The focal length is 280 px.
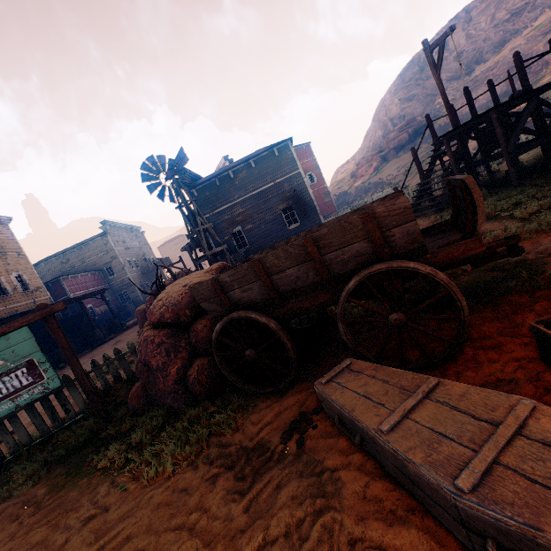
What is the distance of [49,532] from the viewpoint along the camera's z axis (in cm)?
284

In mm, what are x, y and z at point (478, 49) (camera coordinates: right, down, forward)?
(36604, -40791, 51441)

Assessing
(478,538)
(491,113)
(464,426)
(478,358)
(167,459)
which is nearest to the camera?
(478,538)

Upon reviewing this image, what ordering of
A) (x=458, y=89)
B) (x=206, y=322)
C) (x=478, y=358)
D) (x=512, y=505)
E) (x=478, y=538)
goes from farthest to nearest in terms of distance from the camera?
(x=458, y=89) → (x=206, y=322) → (x=478, y=358) → (x=478, y=538) → (x=512, y=505)

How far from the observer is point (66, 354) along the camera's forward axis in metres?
4.81

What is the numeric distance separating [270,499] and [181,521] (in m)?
0.82

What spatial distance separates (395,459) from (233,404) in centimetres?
238

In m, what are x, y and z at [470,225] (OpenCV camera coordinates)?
(1.85, -0.48, 2.69)

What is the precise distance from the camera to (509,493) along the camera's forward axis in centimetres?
120

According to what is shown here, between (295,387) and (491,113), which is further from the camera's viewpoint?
(491,113)

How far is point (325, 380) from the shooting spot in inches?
101

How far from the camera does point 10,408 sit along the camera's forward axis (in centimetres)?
444

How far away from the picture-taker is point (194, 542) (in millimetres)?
2004

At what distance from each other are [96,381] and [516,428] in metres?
10.3

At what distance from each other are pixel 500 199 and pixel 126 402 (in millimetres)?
10646

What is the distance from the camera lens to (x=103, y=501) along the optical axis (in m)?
2.97

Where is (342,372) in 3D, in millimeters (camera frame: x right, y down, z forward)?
(616, 894, 2601)

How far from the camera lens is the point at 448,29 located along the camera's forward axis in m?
8.68

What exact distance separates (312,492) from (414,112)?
235ft

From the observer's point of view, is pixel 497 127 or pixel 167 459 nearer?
pixel 167 459

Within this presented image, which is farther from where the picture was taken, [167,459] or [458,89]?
[458,89]

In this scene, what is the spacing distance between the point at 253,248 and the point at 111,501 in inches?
716

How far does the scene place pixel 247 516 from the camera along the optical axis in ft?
6.80
